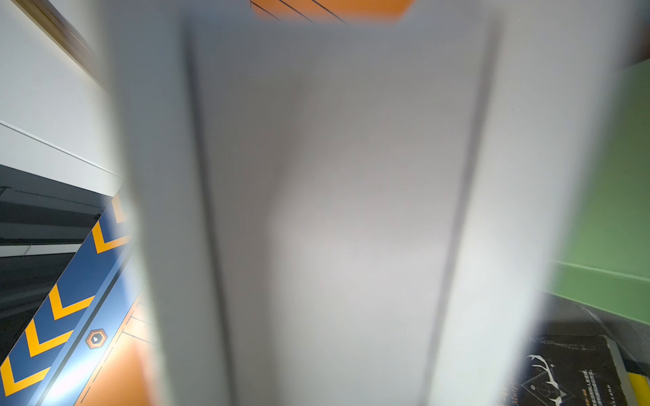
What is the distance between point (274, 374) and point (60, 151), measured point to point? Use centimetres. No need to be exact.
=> About 237 centimetres.
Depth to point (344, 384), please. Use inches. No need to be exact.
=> About 5 inches.
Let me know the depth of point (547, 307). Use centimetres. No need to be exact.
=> About 42 centimetres.
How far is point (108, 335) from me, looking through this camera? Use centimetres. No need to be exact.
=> About 59 centimetres.
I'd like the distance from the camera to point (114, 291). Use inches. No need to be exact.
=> About 24 inches.
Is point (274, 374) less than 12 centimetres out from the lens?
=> Yes.
